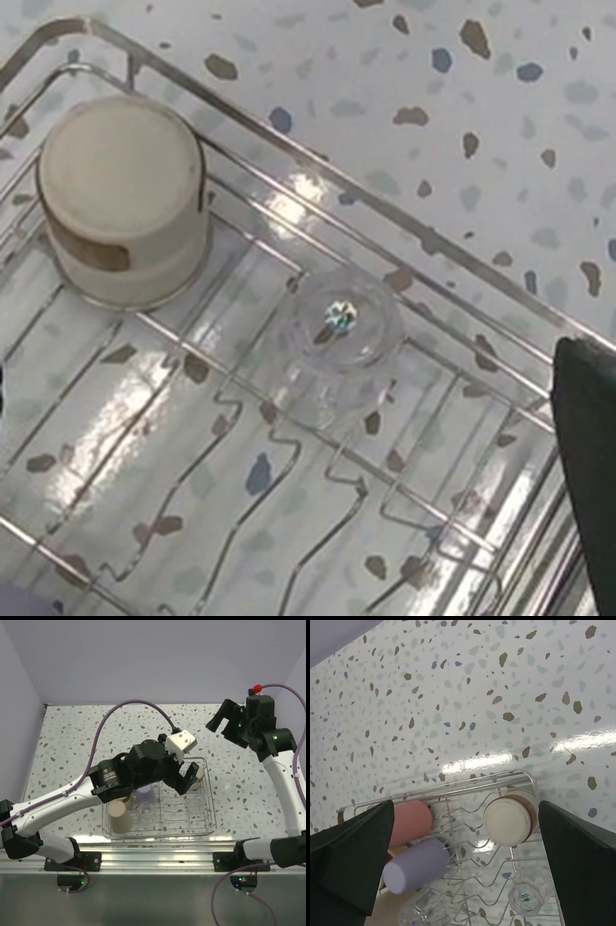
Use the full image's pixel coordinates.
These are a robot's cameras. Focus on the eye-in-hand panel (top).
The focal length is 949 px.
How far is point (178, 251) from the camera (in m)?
0.407
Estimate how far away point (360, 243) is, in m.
0.495
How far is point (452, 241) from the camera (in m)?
0.504
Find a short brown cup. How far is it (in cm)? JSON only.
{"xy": [121, 197], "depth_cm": 37.5}
